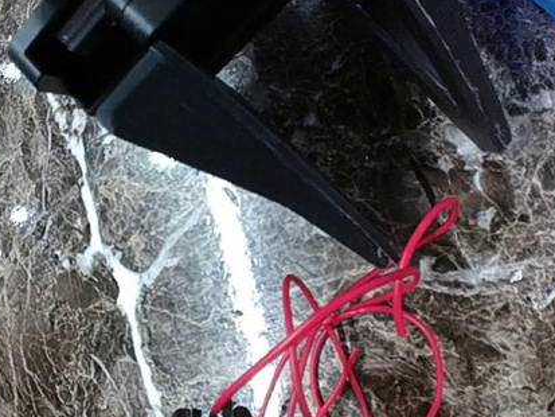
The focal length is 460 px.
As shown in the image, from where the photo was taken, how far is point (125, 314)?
6.67 inches

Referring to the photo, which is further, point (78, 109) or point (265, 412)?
point (78, 109)

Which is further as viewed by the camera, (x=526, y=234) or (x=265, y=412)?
(x=265, y=412)

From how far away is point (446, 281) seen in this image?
0.129 m

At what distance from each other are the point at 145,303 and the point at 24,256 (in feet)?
0.257

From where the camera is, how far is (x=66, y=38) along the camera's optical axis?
0.302 ft

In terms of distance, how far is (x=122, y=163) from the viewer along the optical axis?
181 millimetres

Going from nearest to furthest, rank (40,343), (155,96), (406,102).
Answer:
(155,96)
(406,102)
(40,343)

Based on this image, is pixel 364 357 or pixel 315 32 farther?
pixel 315 32

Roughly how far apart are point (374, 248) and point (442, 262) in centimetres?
3.1

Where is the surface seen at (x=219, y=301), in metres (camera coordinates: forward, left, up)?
(0.155, 0.019, -0.032)

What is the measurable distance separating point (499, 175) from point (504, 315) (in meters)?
0.040

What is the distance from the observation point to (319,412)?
0.134 metres

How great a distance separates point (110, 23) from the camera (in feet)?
0.302

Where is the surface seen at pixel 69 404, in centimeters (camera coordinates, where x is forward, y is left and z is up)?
(17.4, 8.8, -8.7)

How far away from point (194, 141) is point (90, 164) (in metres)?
0.114

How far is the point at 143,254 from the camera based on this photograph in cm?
17.1

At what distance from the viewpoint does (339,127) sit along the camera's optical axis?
0.149 metres

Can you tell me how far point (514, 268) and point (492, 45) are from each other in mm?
69

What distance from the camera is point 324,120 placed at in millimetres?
151

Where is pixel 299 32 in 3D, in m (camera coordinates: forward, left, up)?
(0.159, -0.009, 0.063)

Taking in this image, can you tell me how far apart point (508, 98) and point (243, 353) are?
0.385 ft

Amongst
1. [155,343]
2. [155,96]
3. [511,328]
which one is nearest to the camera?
[155,96]
